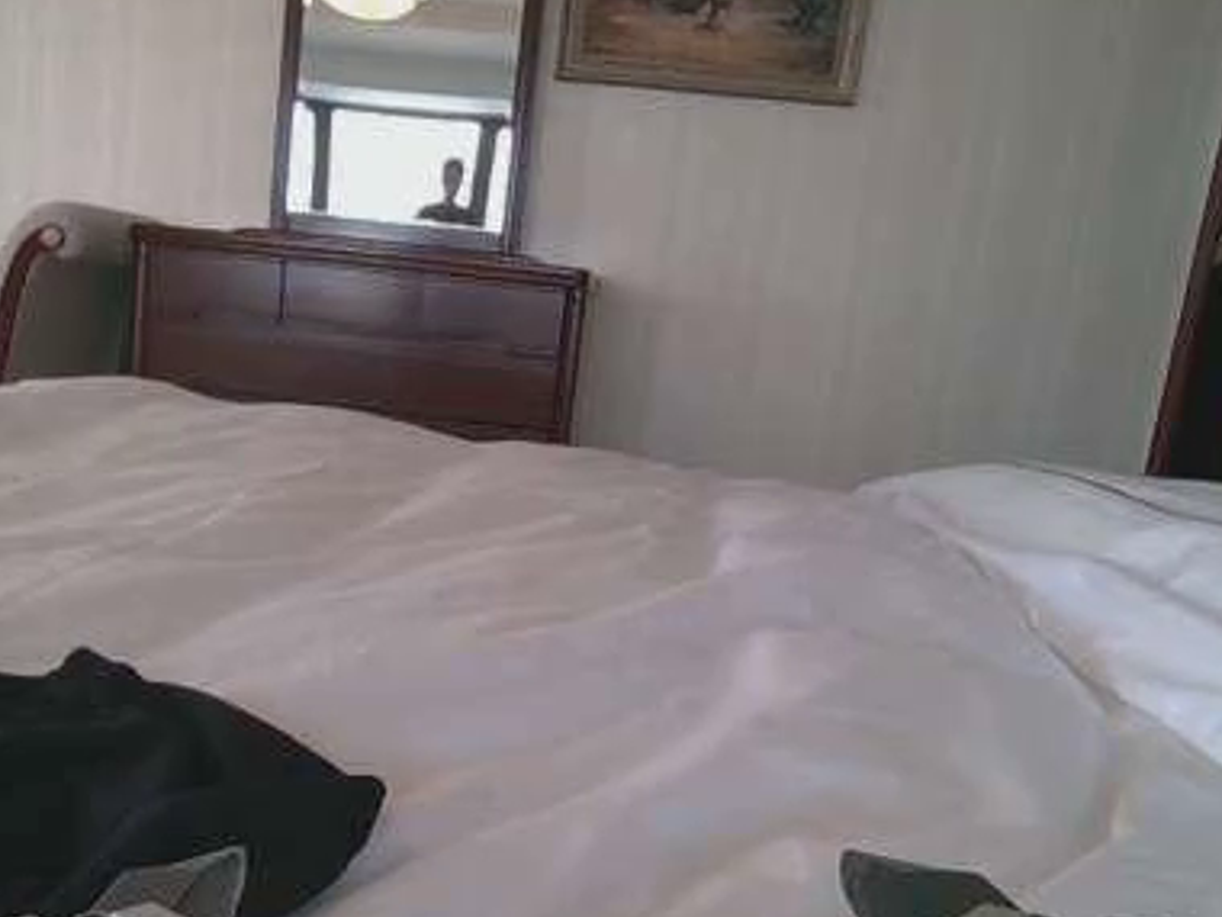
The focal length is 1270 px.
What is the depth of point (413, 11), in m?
3.41
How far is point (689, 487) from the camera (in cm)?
141.3
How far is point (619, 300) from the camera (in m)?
3.55
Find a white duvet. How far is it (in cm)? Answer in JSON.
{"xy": [635, 690], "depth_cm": 66.2}
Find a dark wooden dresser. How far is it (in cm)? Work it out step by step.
Location: (432, 336)
Opposite edges: (135, 309), (576, 354)
Span in pixels = sqrt((576 - 135)^2 + (354 - 309)^2) = 443 px
True span ≈ 113.4 cm
Depth = focal length * true span / span in pixels = 1270 * 113.4 / 443 = 325.1 cm
